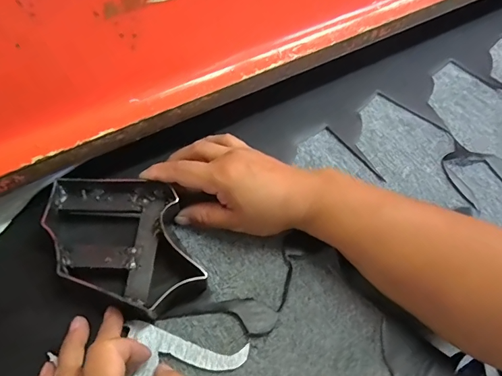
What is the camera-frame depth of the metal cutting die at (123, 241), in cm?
34.1
